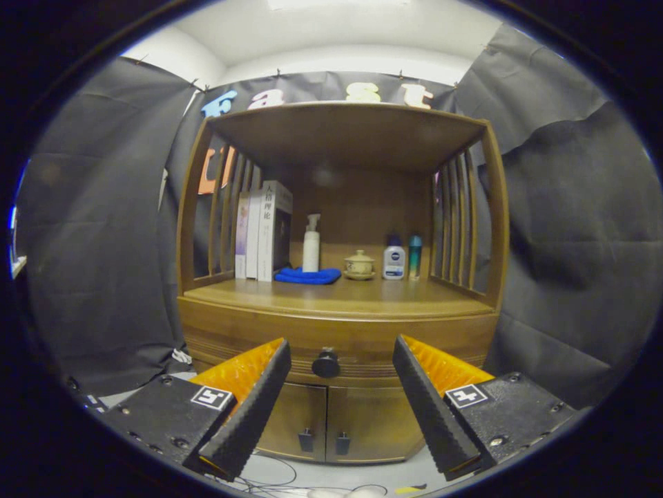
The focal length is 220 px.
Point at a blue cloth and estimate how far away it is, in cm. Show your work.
Location: (320, 277)
Edges: (274, 275), (339, 276)
Apparent size = √((339 − 274)² + (276 − 275)²) = 65 px
Real size ≈ 16.6 cm
Distance from the camera = focal length × real size ÷ apparent size = 220 × 16.6 ÷ 65 = 56.2 cm
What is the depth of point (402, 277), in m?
0.660
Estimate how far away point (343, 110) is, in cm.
32.7
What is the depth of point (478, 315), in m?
0.297
